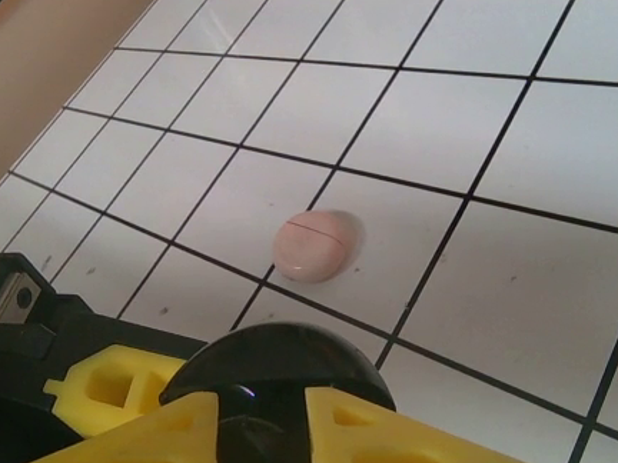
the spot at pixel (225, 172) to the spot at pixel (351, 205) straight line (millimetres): 124
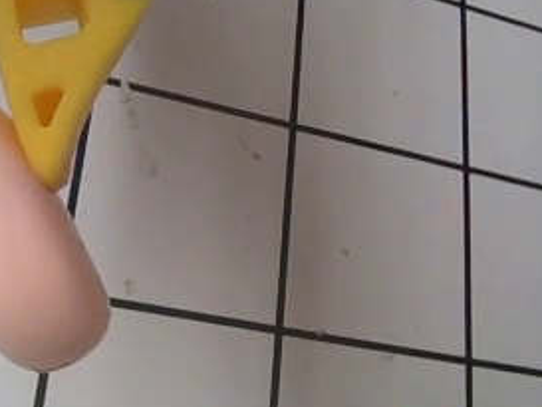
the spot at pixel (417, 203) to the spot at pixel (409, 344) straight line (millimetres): 71
